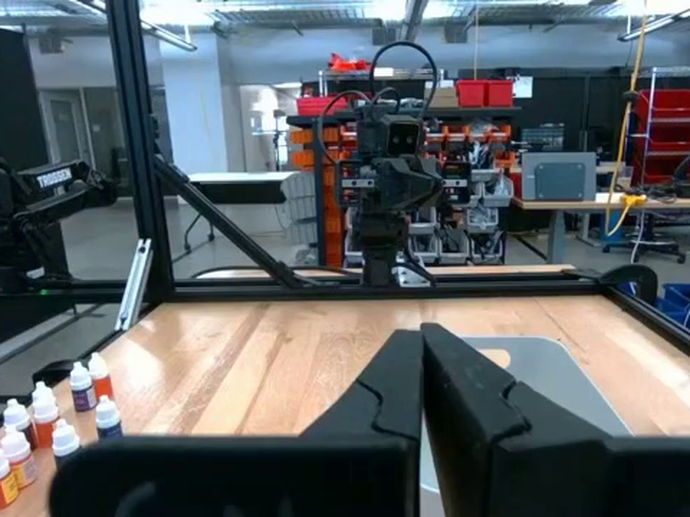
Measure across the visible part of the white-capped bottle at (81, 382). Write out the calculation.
Real size ≈ 4.8 cm
Opposite edges: (78, 362), (86, 410)
Size in the image = √((86 − 78)² + (410 − 362)²) = 49 px
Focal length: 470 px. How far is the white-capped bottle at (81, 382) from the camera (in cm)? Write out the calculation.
Distance = focal length × real size / size in the image = 470 × 4.8 / 49 = 46.0 cm
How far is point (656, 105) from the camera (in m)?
3.897
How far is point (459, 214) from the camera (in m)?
2.393
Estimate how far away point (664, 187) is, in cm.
241.0
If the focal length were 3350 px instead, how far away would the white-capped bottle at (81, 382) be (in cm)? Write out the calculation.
Distance = focal length × real size / size in the image = 3350 × 4.8 / 49 = 328.2 cm
